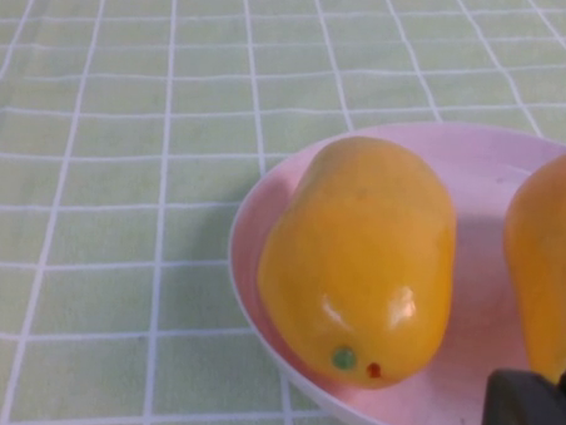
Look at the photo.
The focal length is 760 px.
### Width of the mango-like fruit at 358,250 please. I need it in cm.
6.5 centimetres

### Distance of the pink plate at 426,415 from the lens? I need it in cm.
25.7 centimetres

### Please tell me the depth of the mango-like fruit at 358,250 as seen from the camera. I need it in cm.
23.3 centimetres

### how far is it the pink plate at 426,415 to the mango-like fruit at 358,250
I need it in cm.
6.5 centimetres

